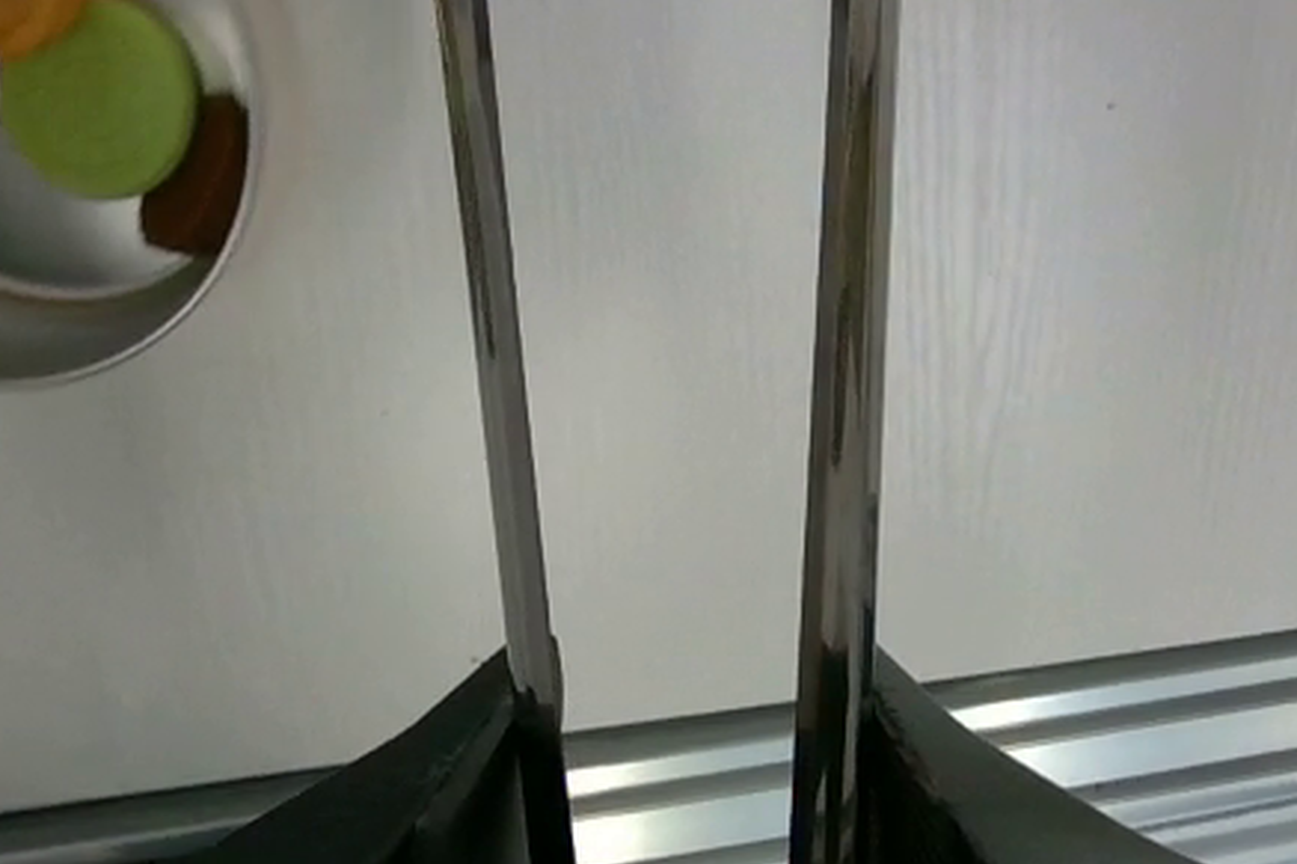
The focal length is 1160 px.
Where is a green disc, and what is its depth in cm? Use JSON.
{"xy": [96, 105], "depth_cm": 25.6}
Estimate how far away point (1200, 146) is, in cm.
32.4
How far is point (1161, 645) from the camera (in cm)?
38.7
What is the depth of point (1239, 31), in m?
0.31
